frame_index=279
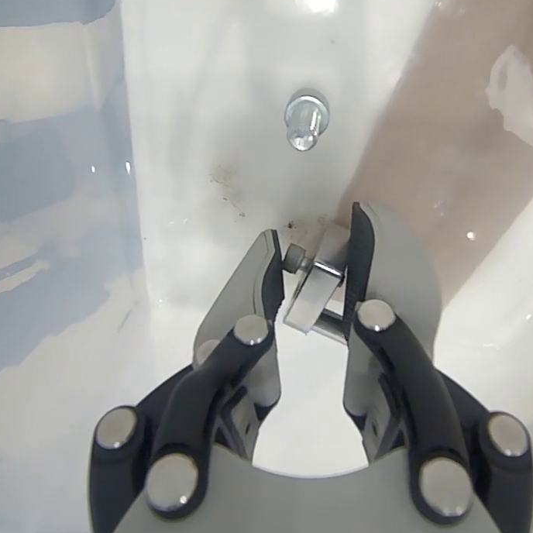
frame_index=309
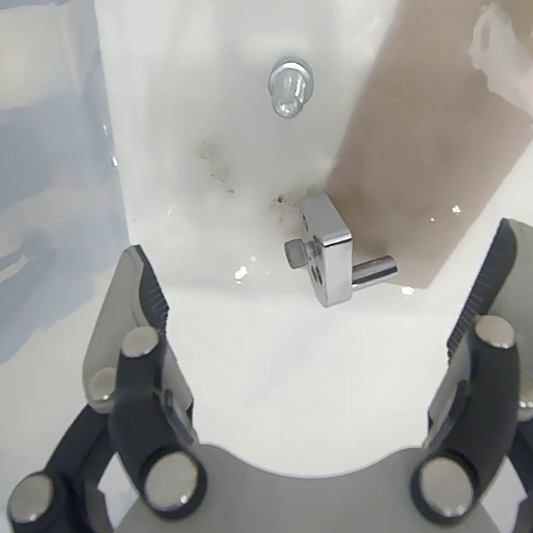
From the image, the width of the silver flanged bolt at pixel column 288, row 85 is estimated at 1.3 cm.
